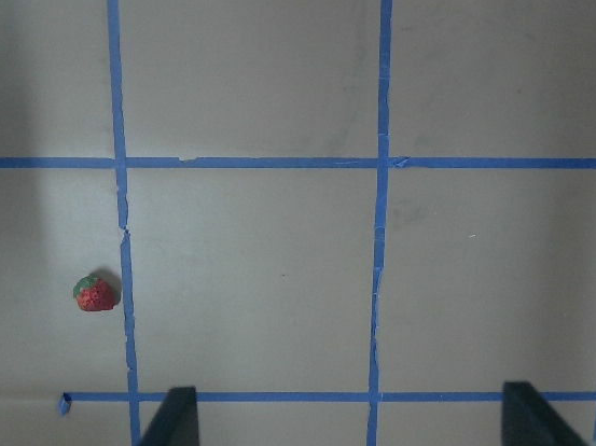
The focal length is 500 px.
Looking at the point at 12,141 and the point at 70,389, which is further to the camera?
the point at 70,389

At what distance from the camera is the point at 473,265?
48.3cm

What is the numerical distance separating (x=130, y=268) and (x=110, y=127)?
0.441ft

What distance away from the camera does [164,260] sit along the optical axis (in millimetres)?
484

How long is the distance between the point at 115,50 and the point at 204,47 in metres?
0.079

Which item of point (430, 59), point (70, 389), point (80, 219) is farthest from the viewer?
point (70, 389)

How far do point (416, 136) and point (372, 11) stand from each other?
0.118 m

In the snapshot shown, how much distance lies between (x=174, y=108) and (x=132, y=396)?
291 mm

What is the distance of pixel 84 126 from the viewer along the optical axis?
1.516 feet

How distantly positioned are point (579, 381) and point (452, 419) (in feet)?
0.442

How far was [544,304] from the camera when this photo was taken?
0.490 meters

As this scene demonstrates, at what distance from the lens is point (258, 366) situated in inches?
19.83

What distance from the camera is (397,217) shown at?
0.475 meters

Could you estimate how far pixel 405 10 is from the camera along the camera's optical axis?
1.444ft

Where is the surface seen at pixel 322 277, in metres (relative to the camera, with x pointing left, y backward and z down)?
(-0.024, -0.487, 0.053)

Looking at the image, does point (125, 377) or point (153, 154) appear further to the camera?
point (125, 377)

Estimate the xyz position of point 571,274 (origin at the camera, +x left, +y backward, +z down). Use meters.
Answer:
(-0.268, -0.484, 0.050)

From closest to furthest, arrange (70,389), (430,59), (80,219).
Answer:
(430,59), (80,219), (70,389)

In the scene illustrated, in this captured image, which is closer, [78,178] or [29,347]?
[78,178]

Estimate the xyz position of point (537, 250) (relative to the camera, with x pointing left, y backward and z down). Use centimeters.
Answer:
(-23.2, -48.0, 2.7)

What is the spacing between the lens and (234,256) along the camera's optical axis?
48.3 centimetres

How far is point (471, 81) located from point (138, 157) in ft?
1.030

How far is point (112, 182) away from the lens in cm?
47.1
